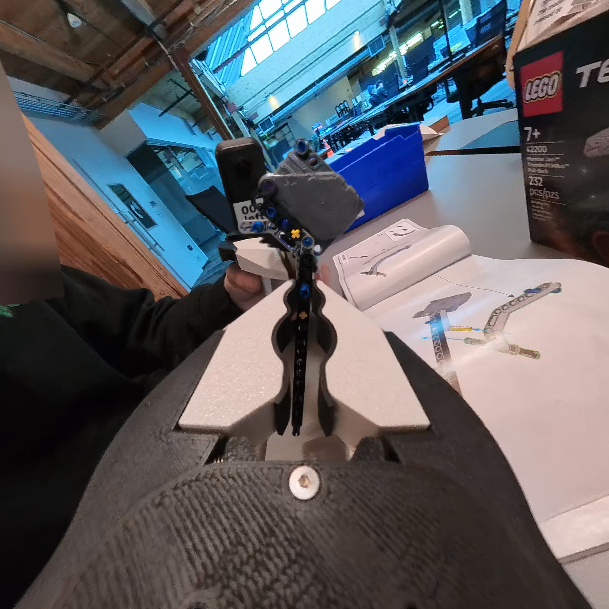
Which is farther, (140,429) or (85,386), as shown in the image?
(85,386)

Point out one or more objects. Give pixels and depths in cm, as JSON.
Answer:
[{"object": "instruction sheet", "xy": [494, 346], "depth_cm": 13.7}, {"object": "long black beam", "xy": [299, 369], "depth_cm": 13.8}, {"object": "desk", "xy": [468, 184], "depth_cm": 38.1}]

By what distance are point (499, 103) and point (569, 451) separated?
4286 millimetres

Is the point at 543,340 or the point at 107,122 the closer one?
the point at 543,340

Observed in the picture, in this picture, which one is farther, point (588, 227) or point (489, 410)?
point (588, 227)

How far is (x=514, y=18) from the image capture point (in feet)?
11.536

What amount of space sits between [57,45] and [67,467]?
5.420 m

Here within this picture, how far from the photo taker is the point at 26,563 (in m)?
0.178

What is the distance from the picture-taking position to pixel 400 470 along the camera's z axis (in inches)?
2.03

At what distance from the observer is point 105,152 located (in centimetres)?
418.8

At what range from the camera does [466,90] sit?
2737 mm

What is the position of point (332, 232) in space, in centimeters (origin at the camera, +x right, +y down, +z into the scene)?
(1.5, -3.9, 13.9)

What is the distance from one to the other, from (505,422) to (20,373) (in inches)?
14.95

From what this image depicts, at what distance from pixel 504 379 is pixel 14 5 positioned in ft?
16.562

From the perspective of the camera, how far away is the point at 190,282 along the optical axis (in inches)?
181.41

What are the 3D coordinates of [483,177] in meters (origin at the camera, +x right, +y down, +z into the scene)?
(0.260, -0.184, 0.371)

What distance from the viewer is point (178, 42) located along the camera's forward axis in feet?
12.601

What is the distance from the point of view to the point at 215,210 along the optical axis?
52.08 inches
